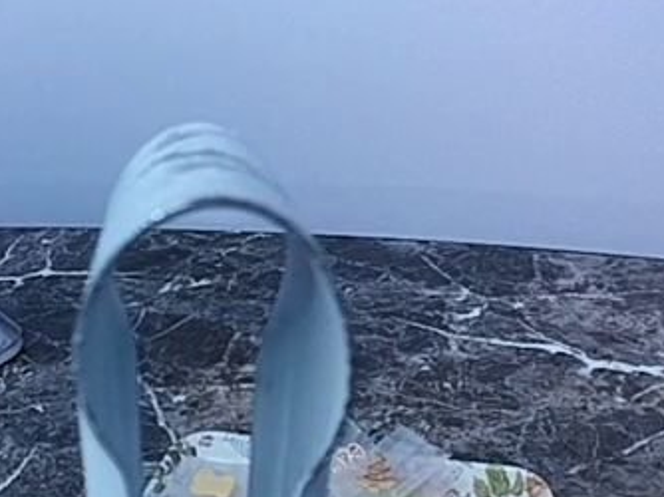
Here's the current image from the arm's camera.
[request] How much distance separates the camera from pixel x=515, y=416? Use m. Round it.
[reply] Approximately 0.40 m
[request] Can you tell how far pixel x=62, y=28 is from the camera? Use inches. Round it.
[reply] Approximately 23 in
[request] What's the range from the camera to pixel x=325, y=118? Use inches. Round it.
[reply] Approximately 23 in
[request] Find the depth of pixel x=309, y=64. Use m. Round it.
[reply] Approximately 0.57 m
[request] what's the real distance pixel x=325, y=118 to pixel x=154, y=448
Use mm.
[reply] Approximately 324 mm
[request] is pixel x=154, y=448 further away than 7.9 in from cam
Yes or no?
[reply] Yes
